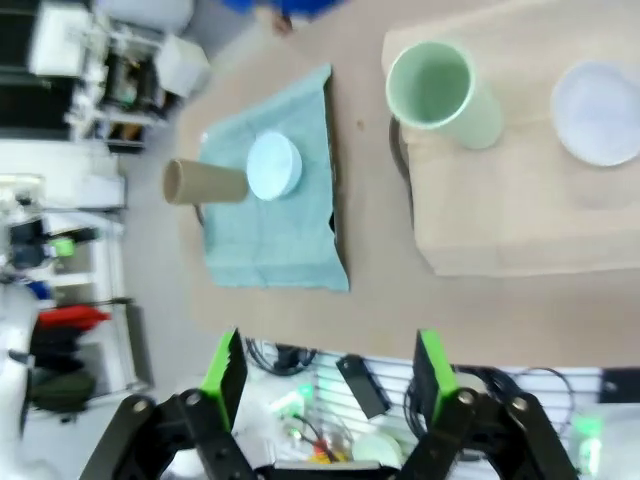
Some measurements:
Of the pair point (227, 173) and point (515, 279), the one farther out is point (227, 173).
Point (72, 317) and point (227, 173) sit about 353.3 cm from each other.
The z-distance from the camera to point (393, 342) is 52.6 cm.
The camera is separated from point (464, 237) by 42.3 cm.
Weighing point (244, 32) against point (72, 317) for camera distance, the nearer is point (244, 32).
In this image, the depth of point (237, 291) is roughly 77.5 cm.
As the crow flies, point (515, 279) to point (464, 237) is 8.4 cm.
